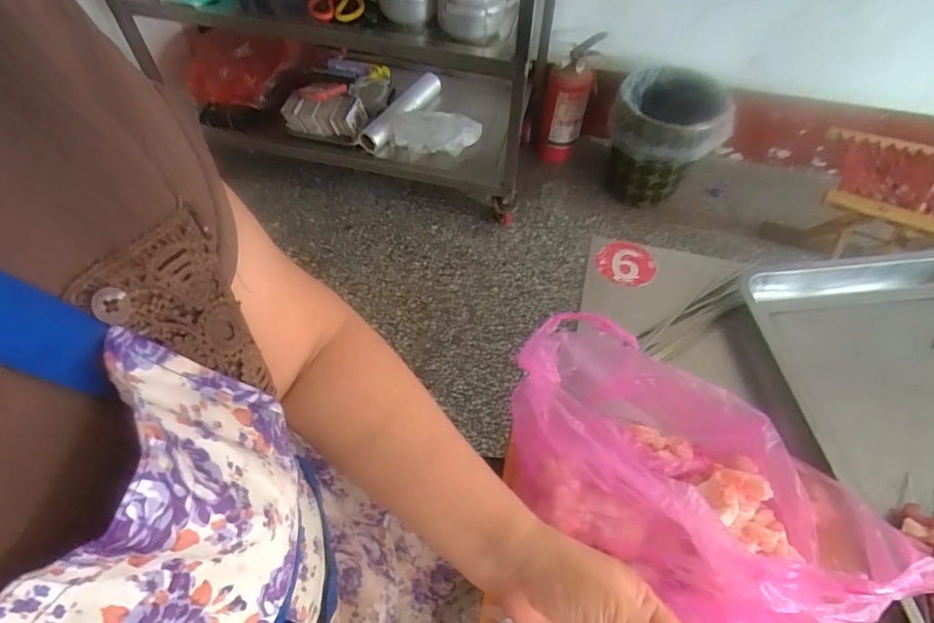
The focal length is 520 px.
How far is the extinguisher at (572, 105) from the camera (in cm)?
139.2
